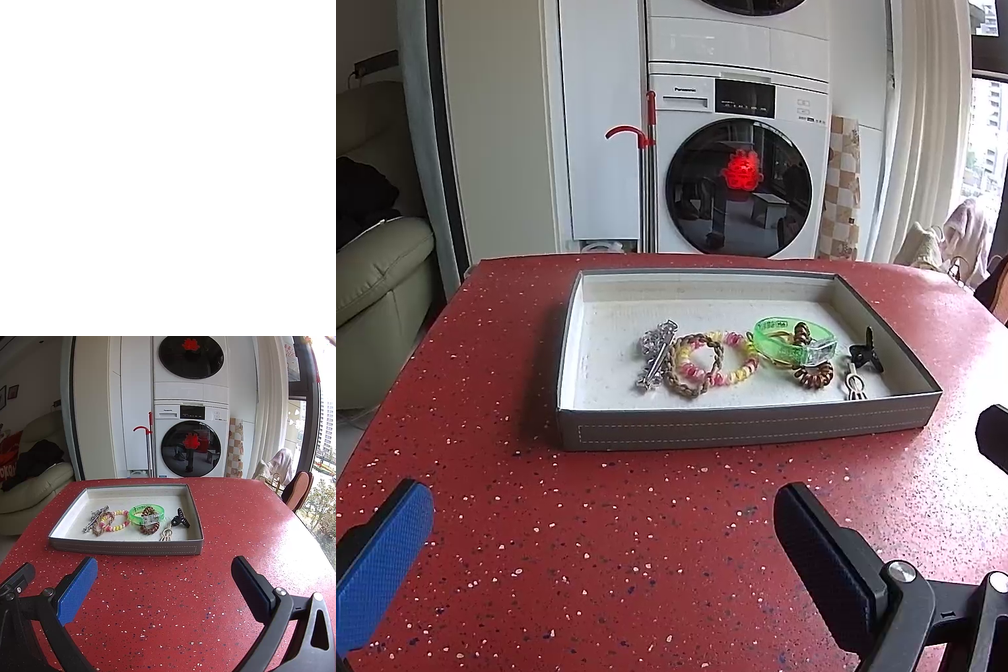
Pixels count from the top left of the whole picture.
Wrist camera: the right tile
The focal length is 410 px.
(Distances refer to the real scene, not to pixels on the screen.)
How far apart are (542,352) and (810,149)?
1229mm

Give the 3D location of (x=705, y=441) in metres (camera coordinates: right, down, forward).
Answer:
(0.023, 0.068, 0.258)

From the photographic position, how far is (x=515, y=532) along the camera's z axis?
7.77 inches

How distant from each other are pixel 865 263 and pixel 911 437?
0.381 meters

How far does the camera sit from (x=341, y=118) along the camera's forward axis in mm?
936

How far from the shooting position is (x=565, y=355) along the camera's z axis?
0.284m

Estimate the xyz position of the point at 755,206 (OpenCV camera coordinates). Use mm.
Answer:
(293, -432, 1310)

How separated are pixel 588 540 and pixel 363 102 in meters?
1.597

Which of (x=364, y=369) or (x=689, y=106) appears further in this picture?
(x=689, y=106)

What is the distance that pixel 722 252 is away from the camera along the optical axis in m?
1.387

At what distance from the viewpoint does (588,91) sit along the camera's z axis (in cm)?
108.8

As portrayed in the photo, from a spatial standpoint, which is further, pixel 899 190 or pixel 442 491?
pixel 899 190

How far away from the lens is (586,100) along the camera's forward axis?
1102 mm

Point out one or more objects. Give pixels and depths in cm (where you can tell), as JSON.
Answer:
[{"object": "pale hairpin", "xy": [853, 386], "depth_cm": 31.7}, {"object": "table", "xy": [597, 574], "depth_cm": 18.2}, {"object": "shallow grey tray", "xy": [728, 431], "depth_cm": 25.5}, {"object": "braided brown band", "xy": [692, 368]}, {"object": "silver clip", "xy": [654, 355], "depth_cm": 33.2}, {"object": "green bangle", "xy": [788, 342]}]

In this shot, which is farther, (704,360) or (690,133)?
(690,133)

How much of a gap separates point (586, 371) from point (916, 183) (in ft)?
4.177

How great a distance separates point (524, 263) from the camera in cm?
52.3

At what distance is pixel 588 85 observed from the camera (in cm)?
107.7
